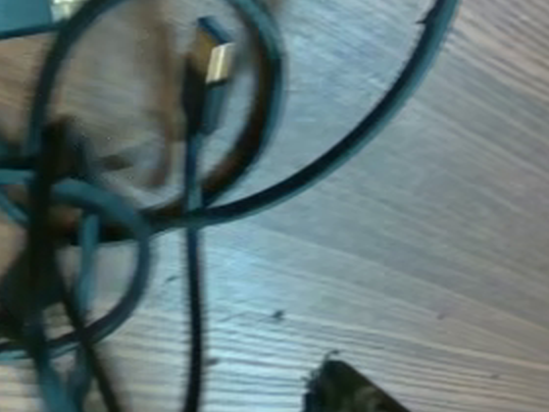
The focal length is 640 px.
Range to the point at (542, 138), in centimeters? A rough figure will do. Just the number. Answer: 27
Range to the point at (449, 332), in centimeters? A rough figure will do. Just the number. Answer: 33
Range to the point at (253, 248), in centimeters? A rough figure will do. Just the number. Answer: 24
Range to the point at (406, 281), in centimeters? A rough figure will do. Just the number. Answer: 29
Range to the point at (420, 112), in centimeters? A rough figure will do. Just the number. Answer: 24
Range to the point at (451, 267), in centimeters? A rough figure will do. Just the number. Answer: 30
